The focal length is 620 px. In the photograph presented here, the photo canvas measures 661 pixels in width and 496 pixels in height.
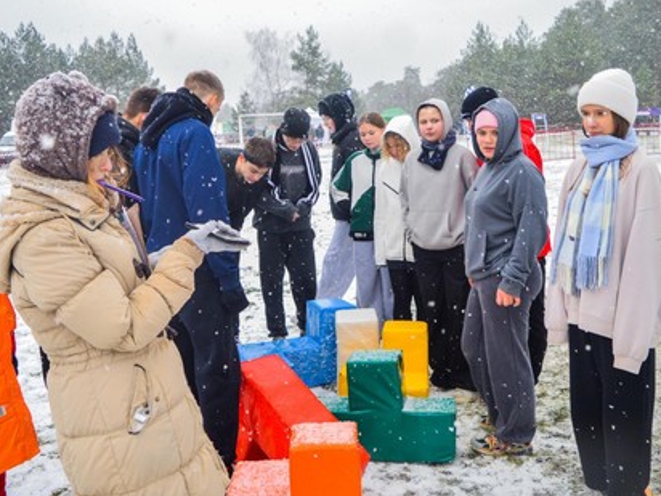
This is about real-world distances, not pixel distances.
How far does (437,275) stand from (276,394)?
1.67 m

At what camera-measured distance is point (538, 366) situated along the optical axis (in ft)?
14.6

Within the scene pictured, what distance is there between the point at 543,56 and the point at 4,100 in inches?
1703

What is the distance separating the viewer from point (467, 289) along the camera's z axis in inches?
175

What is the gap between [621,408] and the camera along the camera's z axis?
2721mm

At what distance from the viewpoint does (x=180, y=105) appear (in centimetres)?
318

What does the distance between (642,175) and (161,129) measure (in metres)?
2.28

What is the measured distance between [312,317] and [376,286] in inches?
32.0

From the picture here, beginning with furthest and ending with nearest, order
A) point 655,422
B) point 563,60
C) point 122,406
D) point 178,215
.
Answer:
point 563,60 → point 655,422 → point 178,215 → point 122,406

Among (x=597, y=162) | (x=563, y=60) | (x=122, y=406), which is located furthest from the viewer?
(x=563, y=60)

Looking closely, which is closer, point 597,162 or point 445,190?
point 597,162

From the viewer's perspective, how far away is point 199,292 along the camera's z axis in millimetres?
3175

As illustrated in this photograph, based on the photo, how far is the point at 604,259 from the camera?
2.66 metres

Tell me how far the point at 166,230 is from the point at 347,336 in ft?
5.39

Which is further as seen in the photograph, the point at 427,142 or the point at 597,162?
the point at 427,142

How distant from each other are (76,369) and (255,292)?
521 centimetres

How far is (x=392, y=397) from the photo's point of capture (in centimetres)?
354

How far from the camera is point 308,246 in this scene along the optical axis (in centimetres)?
576

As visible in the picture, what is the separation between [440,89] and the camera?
75.9 meters

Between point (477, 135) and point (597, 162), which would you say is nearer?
point (597, 162)

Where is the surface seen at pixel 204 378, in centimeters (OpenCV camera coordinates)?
(-64, 66, 322)

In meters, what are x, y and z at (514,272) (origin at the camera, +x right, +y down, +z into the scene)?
(0.98, 0.13, 3.29)

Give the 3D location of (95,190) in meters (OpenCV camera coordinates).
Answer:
(-0.77, -0.19, 2.05)
